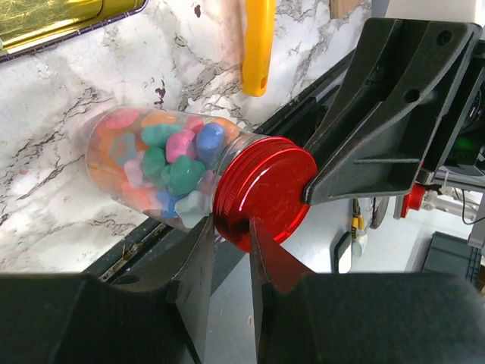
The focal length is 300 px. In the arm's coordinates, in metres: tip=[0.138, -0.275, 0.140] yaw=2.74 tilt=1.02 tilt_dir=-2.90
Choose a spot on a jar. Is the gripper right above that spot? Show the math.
Jar: at (177, 167)
Where the gripper would land: (231, 223)
Error right in the picture ≈ -0.006 m
Error up in the picture ≈ 0.025 m
Picture right, in the arm's axes = (cos(yaw), sin(yaw)) = (cos(2.74), sin(2.74)) = (-0.920, 0.391)
Picture up, in the arm's axes = (-sin(yaw), cos(yaw)) = (-0.391, -0.920)
Move = error right × picture right + error up × picture up = -0.006 × (-0.920, 0.391) + 0.025 × (-0.391, -0.920) = (-0.004, -0.025) m
New position = tip + move = (0.138, -0.275) + (-0.004, -0.025) = (0.134, -0.300) m
Distance to move = √((-0.004)² + (-0.025)²) = 0.025 m
Lined up (within 0.02 m)? 0.025 ≥ 0.02, so no
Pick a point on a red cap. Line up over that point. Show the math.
Red cap: at (265, 180)
Where the gripper would land: (231, 223)
Error right in the picture ≈ 0.011 m
Error up in the picture ≈ 0.022 m
Picture right, in the arm's axes = (cos(yaw), sin(yaw)) = (cos(2.74), sin(2.74)) = (-0.920, 0.391)
Picture up, in the arm's axes = (-sin(yaw), cos(yaw)) = (-0.391, -0.920)
Move = error right × picture right + error up × picture up = 0.011 × (-0.920, 0.391) + 0.022 × (-0.391, -0.920) = (-0.019, -0.016) m
New position = tip + move = (0.138, -0.275) + (-0.019, -0.016) = (0.119, -0.291) m
Distance to move = √((-0.019)² + (-0.016)²) = 0.025 m
Lined up before the move (within 0.02 m)? 0.025 ≥ 0.02, so no
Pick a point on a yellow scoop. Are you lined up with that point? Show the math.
Yellow scoop: at (260, 10)
Where the gripper would land: (231, 223)
Error right in the picture ≈ 0.150 m
Error up in the picture ≈ 0.129 m
Picture right, in the arm's axes = (cos(yaw), sin(yaw)) = (cos(2.74), sin(2.74)) = (-0.920, 0.391)
Picture up, in the arm's axes = (-sin(yaw), cos(yaw)) = (-0.391, -0.920)
Move = error right × picture right + error up × picture up = 0.150 × (-0.920, 0.391) + 0.129 × (-0.391, -0.920) = (-0.188, -0.060) m
New position = tip + move = (0.138, -0.275) + (-0.188, -0.060) = (-0.050, -0.335) m
Distance to move = √((-0.188)² + (-0.060)²) = 0.197 m
Lined up (within 0.02 m)? 0.197 ≥ 0.02, so no
